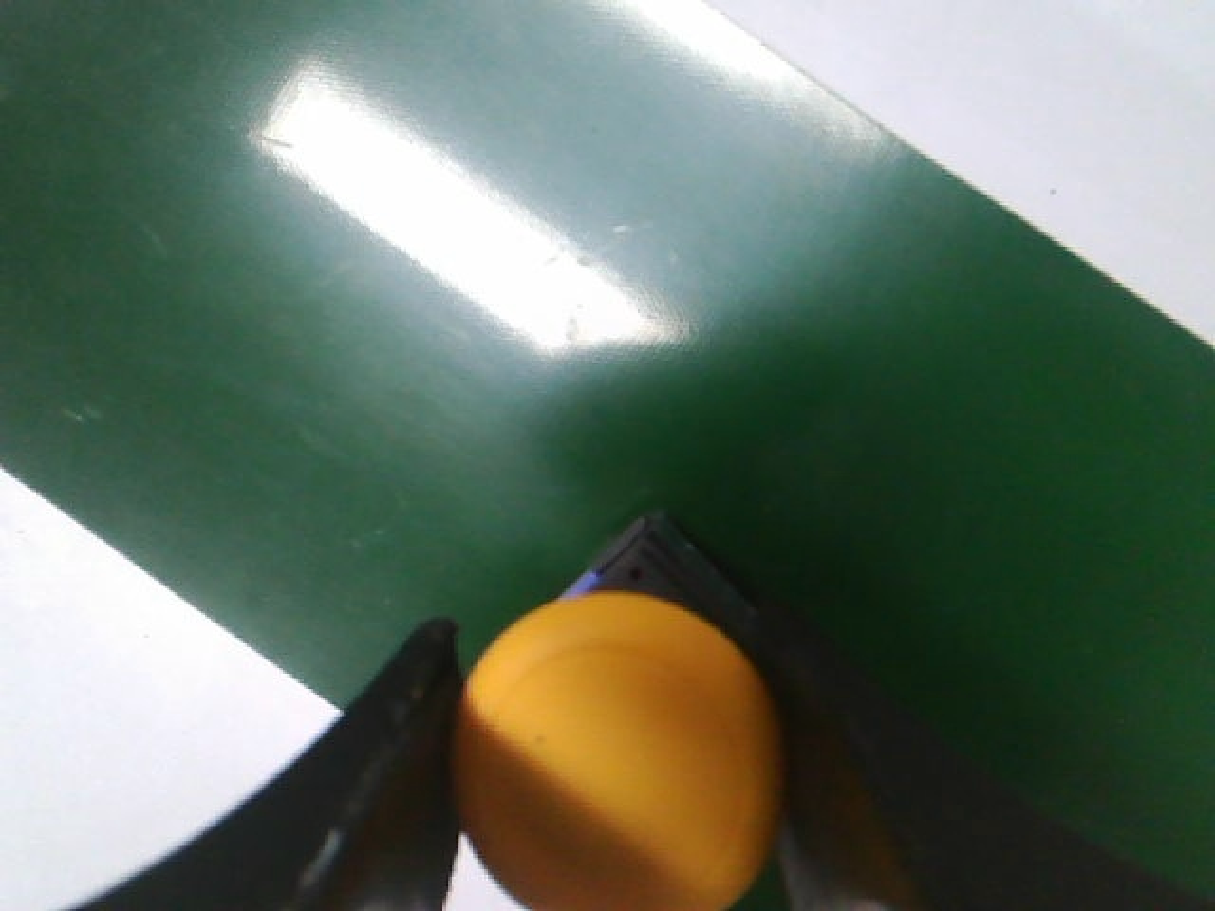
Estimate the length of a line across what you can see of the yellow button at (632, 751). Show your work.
Real size: about 3.4 cm
Endpoints: (454, 751), (779, 751)
Apparent size = 779 - 454 = 325 px
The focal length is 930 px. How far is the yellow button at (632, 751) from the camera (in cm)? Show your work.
Depth = focal length * real size / apparent size = 930 * 3.4 / 325 = 9.7 cm
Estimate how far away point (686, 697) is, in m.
0.10
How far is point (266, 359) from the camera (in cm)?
18.0
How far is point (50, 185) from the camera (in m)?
0.18
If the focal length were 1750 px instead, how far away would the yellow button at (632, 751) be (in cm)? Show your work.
Depth = focal length * real size / apparent size = 1750 * 3.4 / 325 = 18.3 cm
